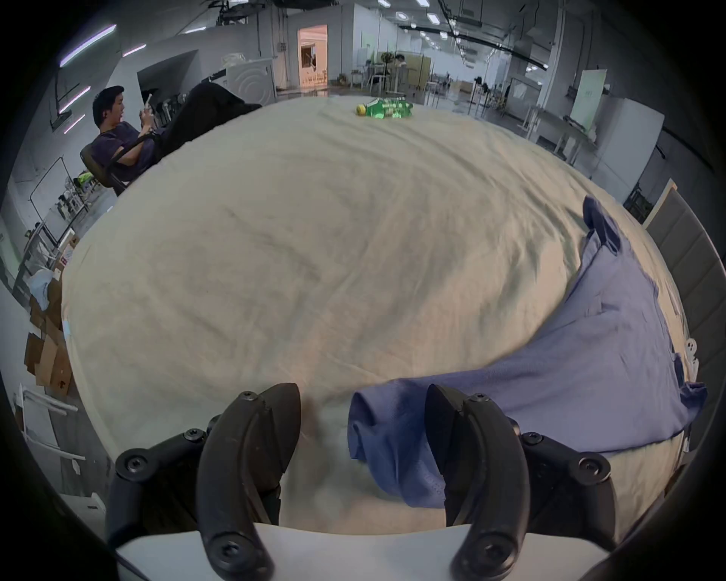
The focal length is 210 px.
The point at [260, 348] is further than the point at [293, 457] by how much (cm)? 3.1 cm
Identify whichever of the shirt at [391, 439] and the point at [211, 291] lies farther from the camera. the point at [211, 291]
Please tell me the depth of the point at [422, 221] as seen from the camera. Answer in cm. 18.6 cm
